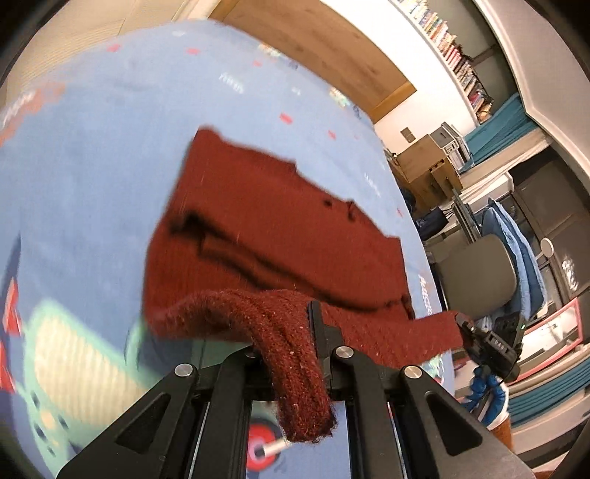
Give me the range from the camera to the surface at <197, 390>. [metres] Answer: 0.064 m
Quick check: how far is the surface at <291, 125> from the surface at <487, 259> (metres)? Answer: 1.154 m
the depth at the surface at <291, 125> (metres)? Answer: 0.622 m
